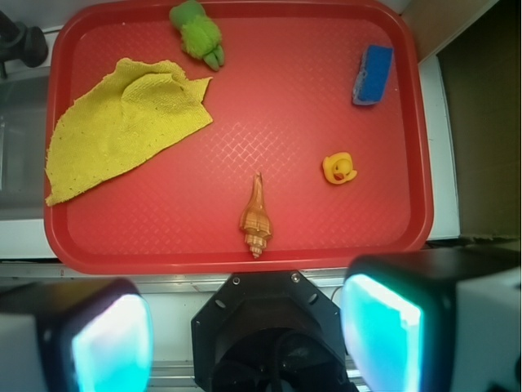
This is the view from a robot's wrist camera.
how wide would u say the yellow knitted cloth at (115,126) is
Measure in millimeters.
Roughly 100 mm.
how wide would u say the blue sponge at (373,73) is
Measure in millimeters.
Roughly 33 mm.
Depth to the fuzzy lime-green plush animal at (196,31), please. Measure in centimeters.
Roughly 28.9 cm.
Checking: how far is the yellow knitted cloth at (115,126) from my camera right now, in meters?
Roughly 0.302 m.
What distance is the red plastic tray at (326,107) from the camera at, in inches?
Roughly 12.3 in.
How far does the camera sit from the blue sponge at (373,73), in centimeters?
Roughly 29.1 cm.
